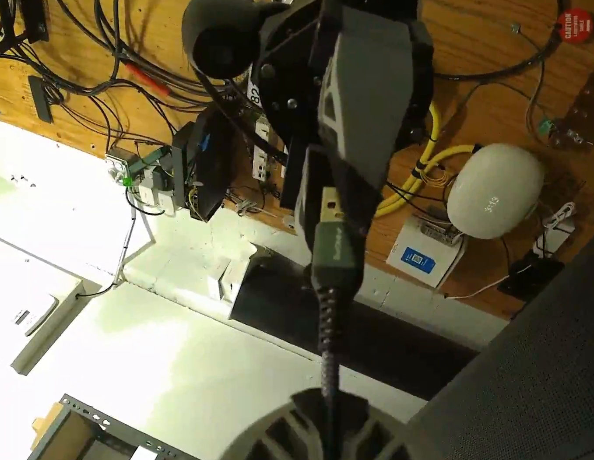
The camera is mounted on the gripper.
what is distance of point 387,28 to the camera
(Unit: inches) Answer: 6.7 inches, roughly.
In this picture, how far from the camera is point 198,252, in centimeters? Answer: The depth is 198.9 centimeters.
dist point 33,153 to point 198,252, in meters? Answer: Around 0.906 meters, point to point.
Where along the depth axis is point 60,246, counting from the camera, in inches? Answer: It's roughly 79.9 inches from the lens.
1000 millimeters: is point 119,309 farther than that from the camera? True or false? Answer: true
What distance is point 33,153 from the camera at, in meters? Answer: Somewhere near 1.981 meters.
